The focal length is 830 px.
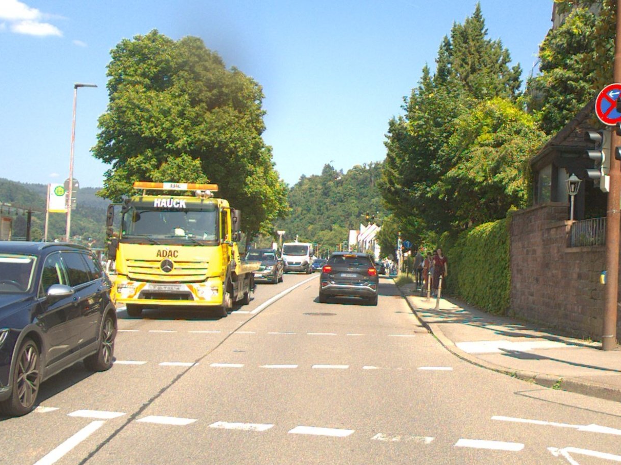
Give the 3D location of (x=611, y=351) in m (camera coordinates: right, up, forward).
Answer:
(4.40, -1.65, 11.85)

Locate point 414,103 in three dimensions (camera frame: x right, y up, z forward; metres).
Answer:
(3.96, 4.70, 31.51)

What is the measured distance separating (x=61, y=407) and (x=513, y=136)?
62.6 ft

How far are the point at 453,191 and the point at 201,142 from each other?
36.5 metres

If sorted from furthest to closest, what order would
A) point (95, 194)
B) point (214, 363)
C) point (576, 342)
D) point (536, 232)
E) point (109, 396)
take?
1. point (95, 194)
2. point (536, 232)
3. point (576, 342)
4. point (214, 363)
5. point (109, 396)

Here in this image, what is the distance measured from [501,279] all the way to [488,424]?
13.9 m

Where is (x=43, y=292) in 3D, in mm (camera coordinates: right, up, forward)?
(-2645, -575, 8435)

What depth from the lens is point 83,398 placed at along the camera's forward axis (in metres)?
8.47

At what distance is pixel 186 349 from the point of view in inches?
503

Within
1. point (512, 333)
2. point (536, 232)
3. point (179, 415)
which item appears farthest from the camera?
point (536, 232)

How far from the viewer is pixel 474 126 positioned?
2659 cm

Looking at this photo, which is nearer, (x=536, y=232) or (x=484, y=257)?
(x=536, y=232)

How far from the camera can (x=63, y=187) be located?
109 ft

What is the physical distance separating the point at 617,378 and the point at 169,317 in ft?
38.4

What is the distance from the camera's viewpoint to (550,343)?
1304 cm

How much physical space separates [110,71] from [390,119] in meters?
32.9

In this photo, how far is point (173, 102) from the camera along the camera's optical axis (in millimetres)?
61706

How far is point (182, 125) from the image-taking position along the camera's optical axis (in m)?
62.3

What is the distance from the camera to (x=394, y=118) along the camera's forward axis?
36.6 metres

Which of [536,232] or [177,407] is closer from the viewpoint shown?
[177,407]

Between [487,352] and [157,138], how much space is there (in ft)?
167

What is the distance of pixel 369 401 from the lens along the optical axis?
818 centimetres

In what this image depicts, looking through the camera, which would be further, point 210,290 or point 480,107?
point 480,107
